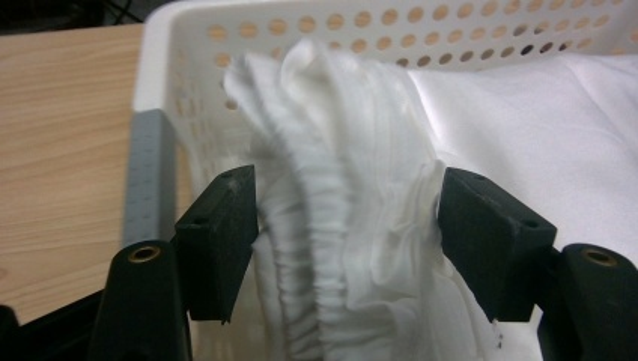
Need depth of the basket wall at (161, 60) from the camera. about 12.8 centimetres
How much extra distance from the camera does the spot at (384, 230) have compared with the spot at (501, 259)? about 4.1 centimetres
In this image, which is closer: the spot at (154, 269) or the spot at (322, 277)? the spot at (154, 269)
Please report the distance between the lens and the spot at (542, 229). about 6.8 centimetres
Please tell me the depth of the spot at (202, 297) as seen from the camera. about 7.3 centimetres
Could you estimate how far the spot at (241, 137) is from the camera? about 21.1 centimetres
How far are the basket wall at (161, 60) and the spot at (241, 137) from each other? about 8.5 centimetres
